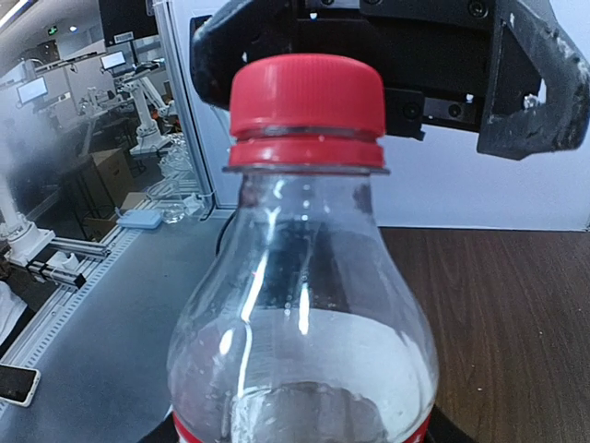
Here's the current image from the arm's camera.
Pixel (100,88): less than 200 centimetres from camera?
no
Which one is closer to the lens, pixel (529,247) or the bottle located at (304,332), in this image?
The bottle located at (304,332) sits closer.
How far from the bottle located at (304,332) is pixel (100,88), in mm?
I get 4043 millimetres.
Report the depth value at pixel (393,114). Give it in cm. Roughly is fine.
About 12 centimetres.
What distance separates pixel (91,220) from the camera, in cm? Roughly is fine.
It's 152 centimetres away.
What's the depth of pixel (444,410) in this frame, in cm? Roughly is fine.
Approximately 32 centimetres.
